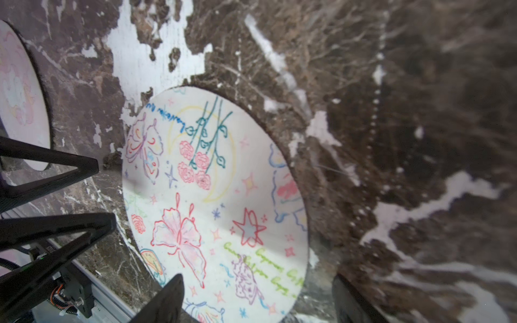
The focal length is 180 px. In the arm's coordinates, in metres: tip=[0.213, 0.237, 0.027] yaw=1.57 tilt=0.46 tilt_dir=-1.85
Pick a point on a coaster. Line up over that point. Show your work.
Coaster: pixel (216, 209)
Spot straight below the gripper: (277, 242)
Error right in the picture ≈ -0.046 m
Error up in the picture ≈ 0.008 m
Picture right, in the arm's axes = (cos(yaw), sin(yaw)) = (cos(1.57), sin(1.57)) = (0.001, 1.000)
Picture up, in the arm's axes = (-sin(yaw), cos(yaw)) = (-1.000, 0.001)
Move = error right × picture right + error up × picture up = -0.046 × (0.001, 1.000) + 0.008 × (-1.000, 0.001) = (-0.008, -0.046) m
New position = tip + move = (0.213, 0.237) + (-0.008, -0.046) = (0.205, 0.191) m
Length of the move = √((-0.008)² + (-0.046)²) = 0.047 m
Lined up before moving (within 0.02 m)? 0.047 ≥ 0.02, so no
